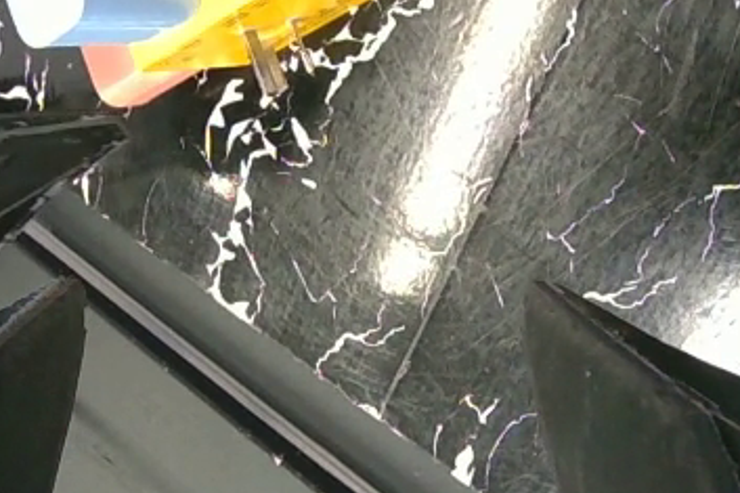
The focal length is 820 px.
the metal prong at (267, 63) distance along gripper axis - 11.2 cm
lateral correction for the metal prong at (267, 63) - left
